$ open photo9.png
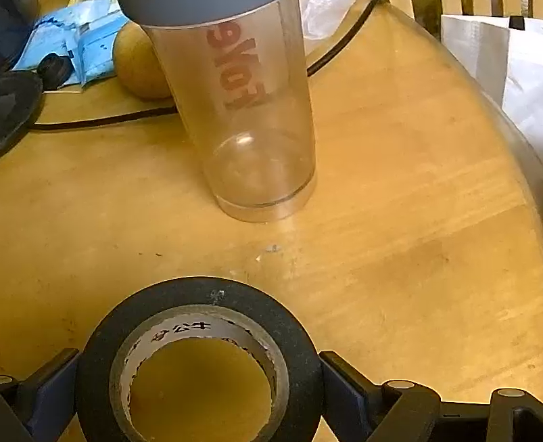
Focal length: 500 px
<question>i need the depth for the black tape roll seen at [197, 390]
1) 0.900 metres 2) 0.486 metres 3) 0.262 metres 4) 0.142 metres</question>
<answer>3) 0.262 metres</answer>
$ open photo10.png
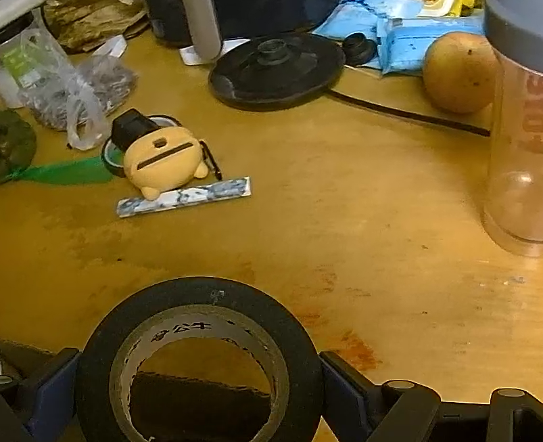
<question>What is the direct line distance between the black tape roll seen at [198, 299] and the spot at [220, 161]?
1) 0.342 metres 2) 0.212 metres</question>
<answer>1) 0.342 metres</answer>
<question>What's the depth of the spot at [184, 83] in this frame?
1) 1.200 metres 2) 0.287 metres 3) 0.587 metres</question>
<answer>3) 0.587 metres</answer>
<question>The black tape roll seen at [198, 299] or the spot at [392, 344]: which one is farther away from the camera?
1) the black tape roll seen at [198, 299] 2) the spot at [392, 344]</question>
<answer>2) the spot at [392, 344]</answer>
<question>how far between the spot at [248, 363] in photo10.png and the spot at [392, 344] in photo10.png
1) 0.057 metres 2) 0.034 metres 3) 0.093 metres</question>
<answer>3) 0.093 metres</answer>
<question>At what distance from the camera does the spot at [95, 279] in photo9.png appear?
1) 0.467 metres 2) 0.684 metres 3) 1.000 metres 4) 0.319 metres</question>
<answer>4) 0.319 metres</answer>
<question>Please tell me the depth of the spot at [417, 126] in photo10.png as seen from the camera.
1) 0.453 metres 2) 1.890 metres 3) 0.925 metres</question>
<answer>1) 0.453 metres</answer>
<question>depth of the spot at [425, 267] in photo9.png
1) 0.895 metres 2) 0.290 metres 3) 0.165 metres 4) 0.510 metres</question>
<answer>2) 0.290 metres</answer>
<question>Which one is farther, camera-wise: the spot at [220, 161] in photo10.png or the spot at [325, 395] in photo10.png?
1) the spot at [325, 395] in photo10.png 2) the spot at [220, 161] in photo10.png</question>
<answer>2) the spot at [220, 161] in photo10.png</answer>
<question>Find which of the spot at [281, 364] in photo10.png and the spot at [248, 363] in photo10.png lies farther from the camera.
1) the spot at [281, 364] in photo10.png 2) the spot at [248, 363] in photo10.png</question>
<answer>2) the spot at [248, 363] in photo10.png</answer>
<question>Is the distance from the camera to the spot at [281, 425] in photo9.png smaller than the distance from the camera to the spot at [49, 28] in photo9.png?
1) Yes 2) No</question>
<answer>1) Yes</answer>
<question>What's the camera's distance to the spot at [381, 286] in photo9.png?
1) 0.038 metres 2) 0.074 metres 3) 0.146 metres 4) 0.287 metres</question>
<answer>4) 0.287 metres</answer>
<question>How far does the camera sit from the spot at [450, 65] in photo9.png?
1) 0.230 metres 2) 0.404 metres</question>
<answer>2) 0.404 metres</answer>
